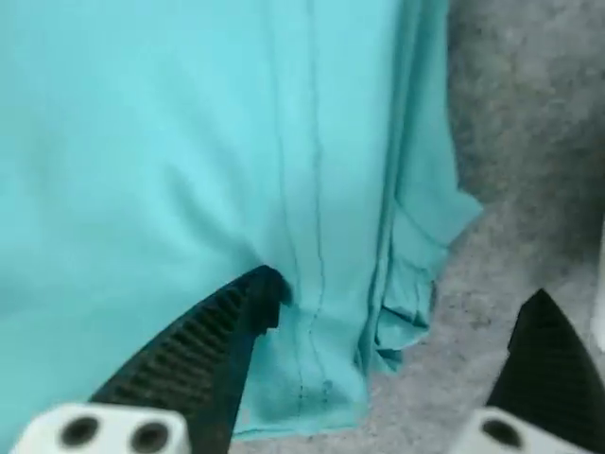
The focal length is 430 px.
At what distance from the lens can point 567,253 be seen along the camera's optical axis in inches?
4.28

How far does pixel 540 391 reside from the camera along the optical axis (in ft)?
0.27

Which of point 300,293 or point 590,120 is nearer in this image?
point 590,120

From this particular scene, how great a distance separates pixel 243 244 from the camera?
121 millimetres

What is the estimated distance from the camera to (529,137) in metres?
0.09

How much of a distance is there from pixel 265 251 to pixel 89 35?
0.07m

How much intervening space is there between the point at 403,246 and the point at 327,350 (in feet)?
0.13

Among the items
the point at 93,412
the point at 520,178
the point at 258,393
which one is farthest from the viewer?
the point at 258,393

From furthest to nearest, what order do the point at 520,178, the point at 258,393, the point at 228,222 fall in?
1. the point at 258,393
2. the point at 228,222
3. the point at 520,178

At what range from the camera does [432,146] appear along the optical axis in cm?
9.4

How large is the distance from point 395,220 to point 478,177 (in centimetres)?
2.1

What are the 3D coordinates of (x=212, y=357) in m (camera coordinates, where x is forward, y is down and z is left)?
(0.094, 0.029, 0.019)

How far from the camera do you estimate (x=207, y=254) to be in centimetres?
12.4

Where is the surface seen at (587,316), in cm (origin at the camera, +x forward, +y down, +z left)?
(12.0, 2.6, -8.1)

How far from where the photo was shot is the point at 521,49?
0.08m

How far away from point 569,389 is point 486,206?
42 millimetres

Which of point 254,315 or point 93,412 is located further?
point 254,315

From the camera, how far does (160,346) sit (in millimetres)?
95

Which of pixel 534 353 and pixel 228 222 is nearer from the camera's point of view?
pixel 534 353

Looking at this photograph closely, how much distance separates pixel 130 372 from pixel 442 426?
0.367ft

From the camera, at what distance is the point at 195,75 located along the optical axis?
0.324ft

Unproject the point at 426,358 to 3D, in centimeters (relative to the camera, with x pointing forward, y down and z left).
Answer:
(13.2, 4.2, -4.0)
